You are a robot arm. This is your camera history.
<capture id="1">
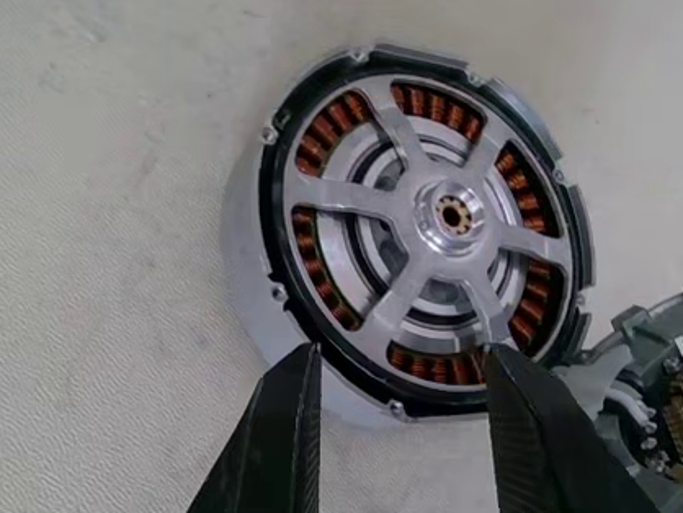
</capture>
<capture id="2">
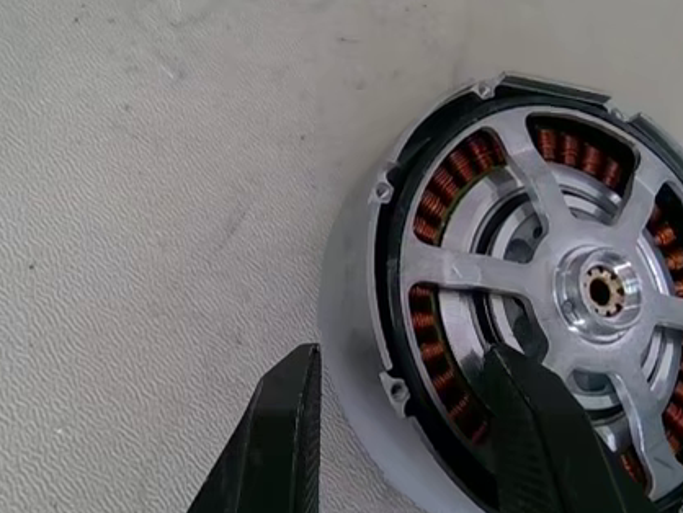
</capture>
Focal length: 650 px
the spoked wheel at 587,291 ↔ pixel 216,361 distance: 6.8 centimetres
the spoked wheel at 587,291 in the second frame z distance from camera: 11.0 centimetres
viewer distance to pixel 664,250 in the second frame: 12.1 centimetres
